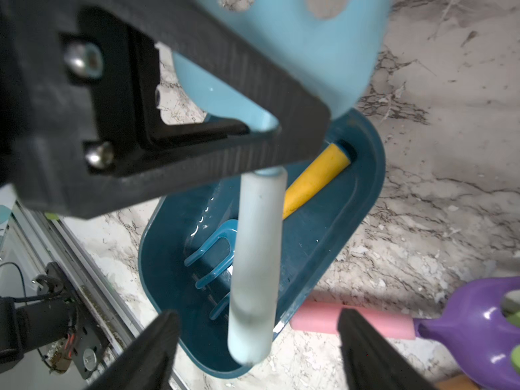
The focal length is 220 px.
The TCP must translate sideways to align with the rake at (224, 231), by 39mm to the left.
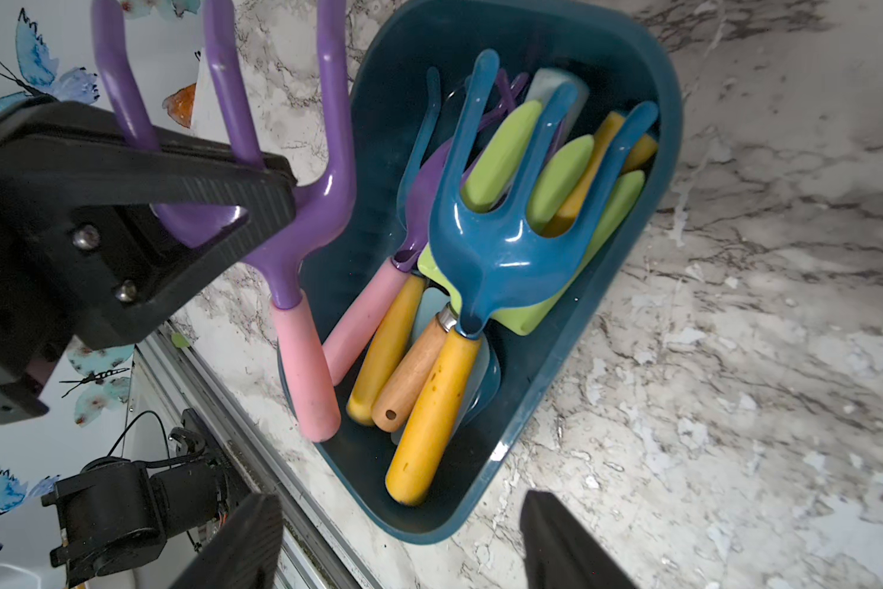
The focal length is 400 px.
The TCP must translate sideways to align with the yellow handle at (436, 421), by 19mm to the right.
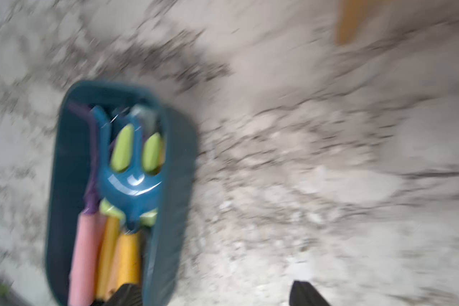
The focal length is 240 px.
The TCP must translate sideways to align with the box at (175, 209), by 36mm to the left.
